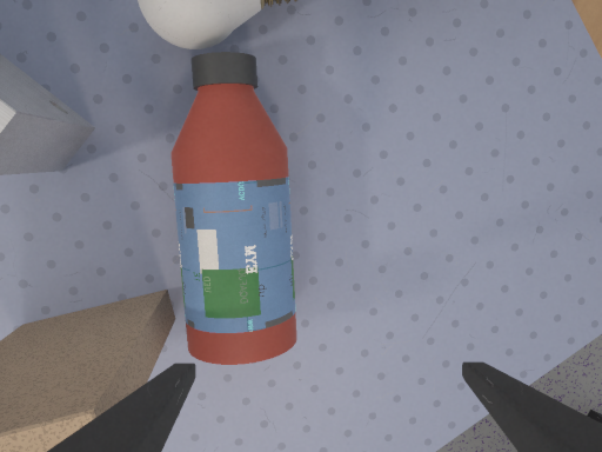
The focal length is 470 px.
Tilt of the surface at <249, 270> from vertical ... 77°
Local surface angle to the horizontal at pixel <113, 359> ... 90°
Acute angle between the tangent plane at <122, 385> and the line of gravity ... 0°
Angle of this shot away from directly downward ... 10°
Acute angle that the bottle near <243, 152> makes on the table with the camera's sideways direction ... 87°
